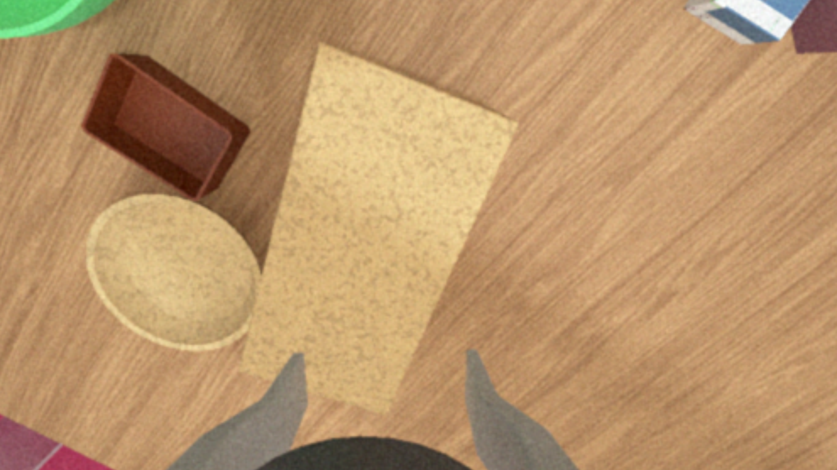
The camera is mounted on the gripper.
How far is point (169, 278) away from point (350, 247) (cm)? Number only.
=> 16.5
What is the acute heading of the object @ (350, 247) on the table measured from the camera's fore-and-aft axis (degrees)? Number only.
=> 18
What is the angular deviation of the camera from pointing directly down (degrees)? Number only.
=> 21
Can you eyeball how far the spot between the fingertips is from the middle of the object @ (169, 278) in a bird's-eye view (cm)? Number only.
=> 14.6
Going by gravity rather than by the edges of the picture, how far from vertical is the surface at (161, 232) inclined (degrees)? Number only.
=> 90
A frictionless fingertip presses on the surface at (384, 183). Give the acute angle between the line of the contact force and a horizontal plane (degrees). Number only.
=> 90
